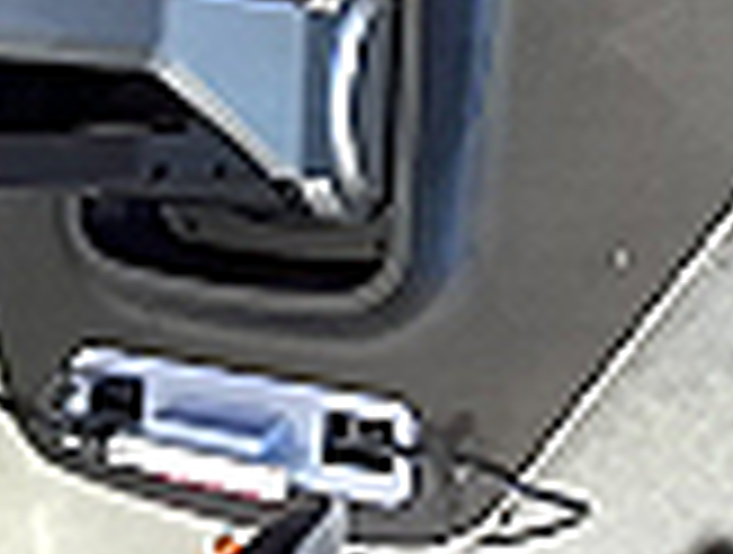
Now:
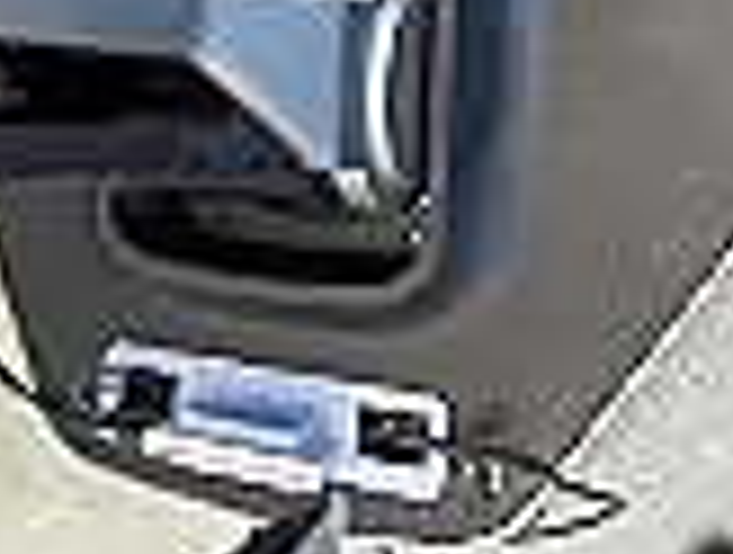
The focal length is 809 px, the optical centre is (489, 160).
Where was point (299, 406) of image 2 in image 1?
[267, 414]
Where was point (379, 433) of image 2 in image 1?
[345, 441]
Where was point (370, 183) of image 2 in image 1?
[335, 191]
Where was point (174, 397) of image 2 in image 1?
[142, 406]
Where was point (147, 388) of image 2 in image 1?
[116, 397]
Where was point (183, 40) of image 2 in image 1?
[139, 50]
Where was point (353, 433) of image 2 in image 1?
[317, 441]
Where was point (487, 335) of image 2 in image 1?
[453, 342]
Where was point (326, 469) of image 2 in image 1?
[289, 477]
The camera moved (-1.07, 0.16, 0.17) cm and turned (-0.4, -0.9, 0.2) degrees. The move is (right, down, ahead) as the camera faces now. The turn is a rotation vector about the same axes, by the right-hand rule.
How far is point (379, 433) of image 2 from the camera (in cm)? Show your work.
In image 1: (345, 441)
Lens distortion: small
Corrected for the turn = (345, 441) rotated by (0.4, 0.9, -0.2) degrees = (359, 434)
Shift in x = 359 - 379 = -20 px
Pixels from centre = 359 - 489 = -130 px
Depth = (focal length * move right - pixels from centre * move ahead) / shift = (809 * (-1.07) - (-130) * 0.17) / (-20) = (-865.63 - (-22.1)) / (-20) = -843.53 / (-20) = 42.2 cm
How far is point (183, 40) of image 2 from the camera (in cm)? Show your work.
In image 1: (139, 50)
Lens distortion: small
Corrected for the turn = (139, 50) rotated by (0.4, 0.9, -0.2) degrees = (153, 46)
Shift in x = 153 - 183 = -30 px
Pixels from centre = 153 - 489 = -336 px
Depth = (focal length * move right - pixels from centre * move ahead) / shift = (809 * (-1.07) - (-336) * 0.17) / (-30) = (-865.63 - (-57.12)) / (-30) = -808.51 / (-30) = 27.0 cm
